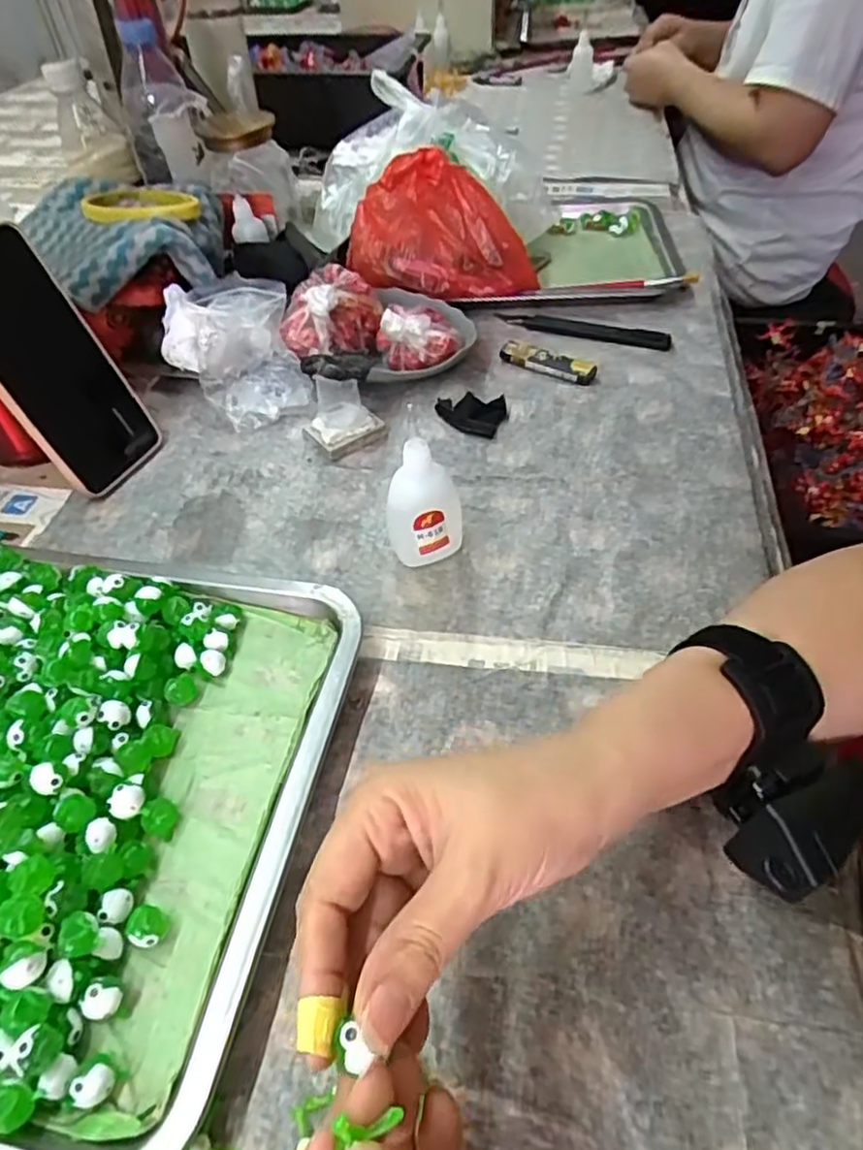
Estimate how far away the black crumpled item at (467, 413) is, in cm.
50.5
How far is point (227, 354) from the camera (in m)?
0.489
